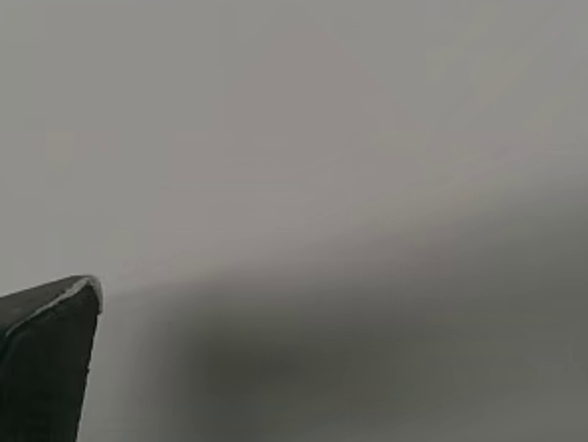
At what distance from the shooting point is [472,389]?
0.324ft

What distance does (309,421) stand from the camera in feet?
0.327

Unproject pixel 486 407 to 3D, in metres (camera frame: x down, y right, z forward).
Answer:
(0.023, 0.024, 0.098)

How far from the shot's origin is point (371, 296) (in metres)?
0.104

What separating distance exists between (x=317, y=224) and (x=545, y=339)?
0.111 ft

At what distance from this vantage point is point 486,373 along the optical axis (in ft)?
0.323

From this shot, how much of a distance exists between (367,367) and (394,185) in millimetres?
25

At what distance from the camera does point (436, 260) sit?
0.104m

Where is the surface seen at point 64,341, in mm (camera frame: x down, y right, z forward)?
(13, -25, 85)

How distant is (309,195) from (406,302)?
2.1 centimetres

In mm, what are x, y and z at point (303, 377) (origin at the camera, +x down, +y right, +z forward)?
(21, 1, 103)

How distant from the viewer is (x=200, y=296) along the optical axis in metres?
0.110

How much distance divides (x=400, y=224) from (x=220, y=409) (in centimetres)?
3.4

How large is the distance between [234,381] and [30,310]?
3.2 cm

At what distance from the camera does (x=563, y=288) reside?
100 mm

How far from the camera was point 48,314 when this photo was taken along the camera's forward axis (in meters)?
0.081

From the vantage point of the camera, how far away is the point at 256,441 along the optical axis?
0.323 feet
